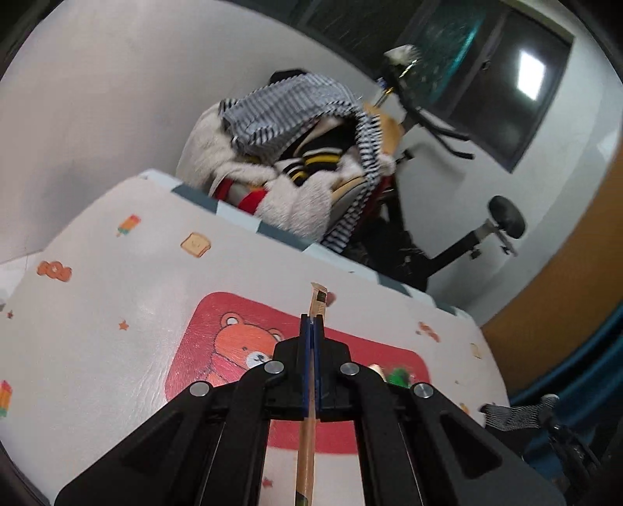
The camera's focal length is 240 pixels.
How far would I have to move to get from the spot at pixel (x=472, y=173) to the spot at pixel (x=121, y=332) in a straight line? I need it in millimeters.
1382 mm
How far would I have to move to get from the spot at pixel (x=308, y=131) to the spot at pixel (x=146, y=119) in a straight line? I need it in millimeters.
567 mm
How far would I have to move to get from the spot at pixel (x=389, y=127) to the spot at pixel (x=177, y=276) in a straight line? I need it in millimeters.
873 mm
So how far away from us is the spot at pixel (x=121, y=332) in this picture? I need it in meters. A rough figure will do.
0.19 m
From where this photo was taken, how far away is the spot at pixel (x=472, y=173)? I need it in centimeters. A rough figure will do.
95 cm
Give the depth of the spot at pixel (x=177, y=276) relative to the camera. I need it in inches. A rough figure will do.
11 in
